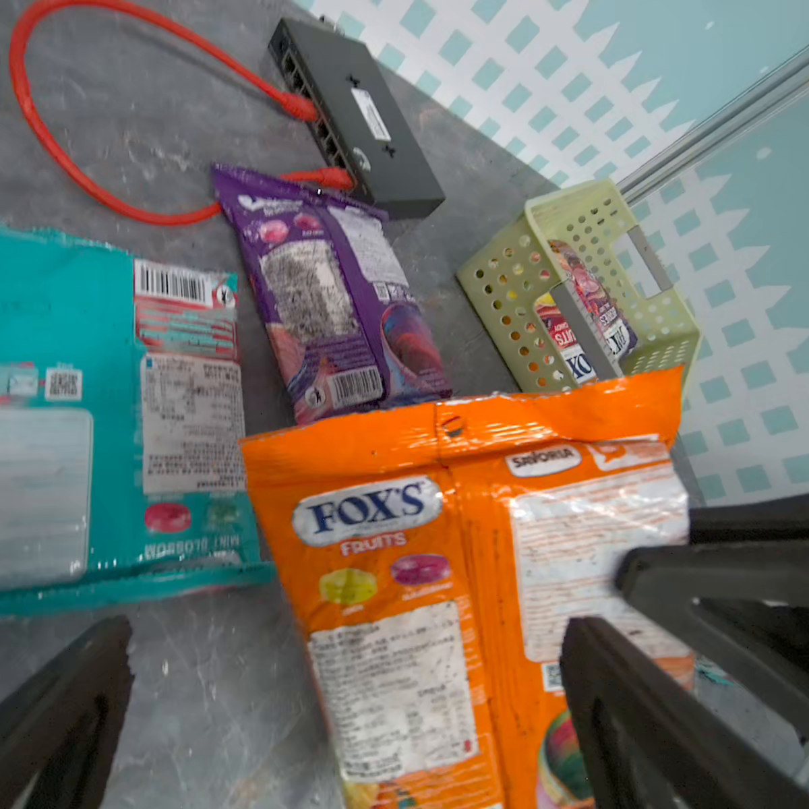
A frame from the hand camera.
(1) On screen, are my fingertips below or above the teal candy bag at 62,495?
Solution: below
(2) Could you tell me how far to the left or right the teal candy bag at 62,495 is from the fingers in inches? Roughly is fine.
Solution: left 4
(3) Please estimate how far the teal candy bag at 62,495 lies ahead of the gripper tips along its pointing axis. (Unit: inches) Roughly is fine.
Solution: 3
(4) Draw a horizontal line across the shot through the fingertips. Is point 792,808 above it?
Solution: no
